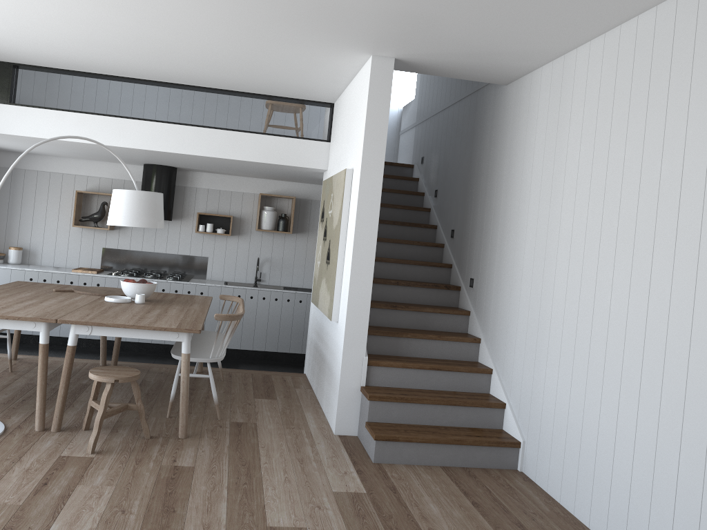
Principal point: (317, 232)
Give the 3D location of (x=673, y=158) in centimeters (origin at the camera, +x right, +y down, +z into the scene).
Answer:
(174, -36, 299)

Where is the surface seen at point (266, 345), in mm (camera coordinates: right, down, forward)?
(-634, 1403, 7564)

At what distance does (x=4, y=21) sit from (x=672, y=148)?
4.56m

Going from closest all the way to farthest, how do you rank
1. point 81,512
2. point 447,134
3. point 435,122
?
point 81,512, point 447,134, point 435,122

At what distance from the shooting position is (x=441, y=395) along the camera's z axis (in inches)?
178

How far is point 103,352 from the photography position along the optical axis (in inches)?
234

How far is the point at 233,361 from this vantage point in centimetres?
732

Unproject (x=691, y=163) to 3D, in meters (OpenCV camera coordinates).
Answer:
(1.75, -0.32, 2.86)

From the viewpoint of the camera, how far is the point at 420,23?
150 inches

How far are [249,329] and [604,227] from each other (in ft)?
16.1

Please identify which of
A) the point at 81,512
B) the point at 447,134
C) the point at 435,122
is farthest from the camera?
the point at 435,122

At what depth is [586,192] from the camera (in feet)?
12.2

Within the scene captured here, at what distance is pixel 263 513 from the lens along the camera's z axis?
3.17m

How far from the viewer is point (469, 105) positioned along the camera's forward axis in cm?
584

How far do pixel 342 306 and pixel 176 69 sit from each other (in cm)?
266

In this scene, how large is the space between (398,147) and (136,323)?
202 inches

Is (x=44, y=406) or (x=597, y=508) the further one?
(x=44, y=406)

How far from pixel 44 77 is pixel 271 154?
2.35 m

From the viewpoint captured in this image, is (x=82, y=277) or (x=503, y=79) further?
(x=82, y=277)

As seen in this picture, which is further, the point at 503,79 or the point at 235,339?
the point at 235,339

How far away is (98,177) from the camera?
7.83 m

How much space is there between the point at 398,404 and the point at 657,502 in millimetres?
1797

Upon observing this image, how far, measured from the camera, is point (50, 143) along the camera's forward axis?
20.7ft
